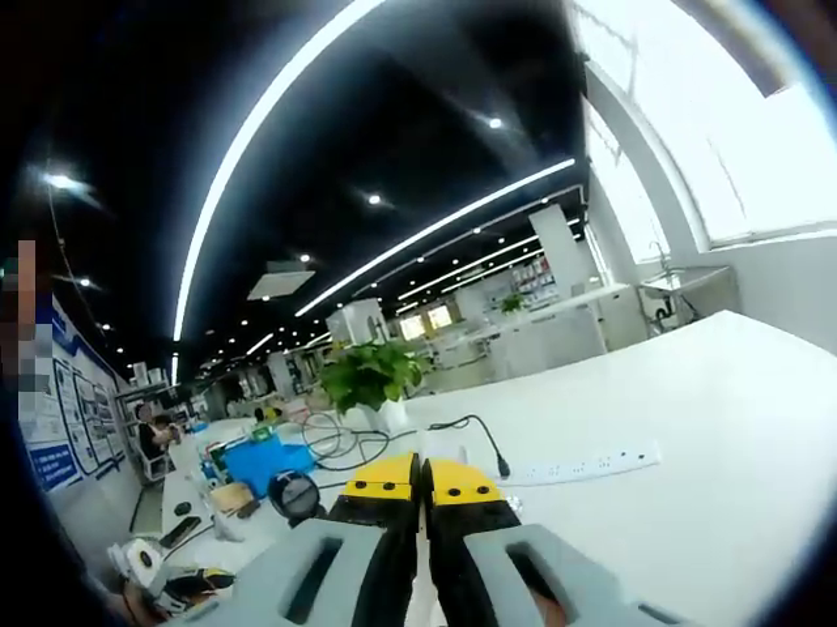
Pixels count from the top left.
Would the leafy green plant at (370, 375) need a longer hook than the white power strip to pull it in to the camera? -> yes
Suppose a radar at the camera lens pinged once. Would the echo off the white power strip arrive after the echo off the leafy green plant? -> no
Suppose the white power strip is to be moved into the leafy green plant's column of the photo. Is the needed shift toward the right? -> no
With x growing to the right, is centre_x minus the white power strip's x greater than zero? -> no
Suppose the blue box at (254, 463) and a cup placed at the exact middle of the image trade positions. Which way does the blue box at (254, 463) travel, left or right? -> right
